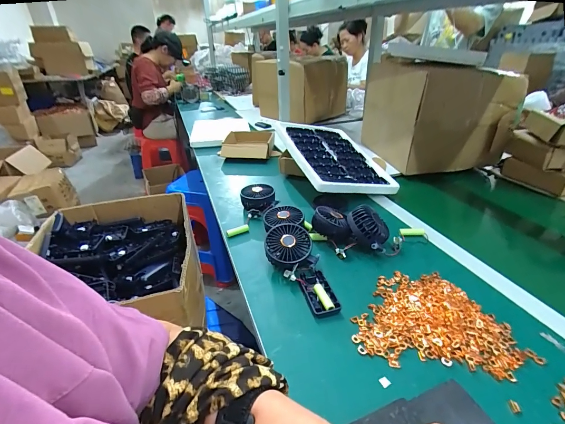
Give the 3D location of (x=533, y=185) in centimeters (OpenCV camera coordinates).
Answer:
(65.5, -7.0, 78.6)

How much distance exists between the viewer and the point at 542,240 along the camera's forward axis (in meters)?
0.815

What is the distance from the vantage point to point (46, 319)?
7.17 inches

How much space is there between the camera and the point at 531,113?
32.18 inches

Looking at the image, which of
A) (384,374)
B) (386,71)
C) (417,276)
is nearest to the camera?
(384,374)

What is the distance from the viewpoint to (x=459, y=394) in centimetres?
34.7

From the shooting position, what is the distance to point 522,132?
2.754ft

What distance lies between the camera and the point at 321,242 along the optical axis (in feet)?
2.006

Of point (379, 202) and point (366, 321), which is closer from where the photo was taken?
point (366, 321)

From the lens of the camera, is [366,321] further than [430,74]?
No

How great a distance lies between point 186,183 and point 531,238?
50.71 inches

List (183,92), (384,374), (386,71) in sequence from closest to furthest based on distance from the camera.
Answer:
(384,374) → (386,71) → (183,92)

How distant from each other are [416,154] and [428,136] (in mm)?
54

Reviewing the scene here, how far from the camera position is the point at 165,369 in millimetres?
277

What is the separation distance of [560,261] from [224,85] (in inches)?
80.07

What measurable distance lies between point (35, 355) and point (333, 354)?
337mm

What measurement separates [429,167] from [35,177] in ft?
6.847

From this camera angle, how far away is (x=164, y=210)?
0.706 metres

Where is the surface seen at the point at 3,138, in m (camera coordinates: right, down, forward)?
(-1.936, -0.511, 2.089)

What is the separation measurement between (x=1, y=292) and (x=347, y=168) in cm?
73.2

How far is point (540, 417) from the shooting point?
1.096 feet

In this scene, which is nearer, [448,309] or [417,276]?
[448,309]

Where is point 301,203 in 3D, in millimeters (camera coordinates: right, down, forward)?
(48, -22, 770)
